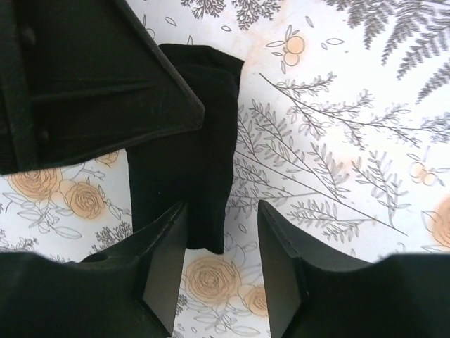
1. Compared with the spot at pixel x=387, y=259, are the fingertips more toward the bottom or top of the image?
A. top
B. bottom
A
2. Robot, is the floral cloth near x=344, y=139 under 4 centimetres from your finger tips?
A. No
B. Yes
A
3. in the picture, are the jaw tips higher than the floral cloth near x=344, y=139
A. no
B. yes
A
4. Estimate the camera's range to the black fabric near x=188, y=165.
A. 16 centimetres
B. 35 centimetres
A
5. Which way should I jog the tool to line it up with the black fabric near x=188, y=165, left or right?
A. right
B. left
B
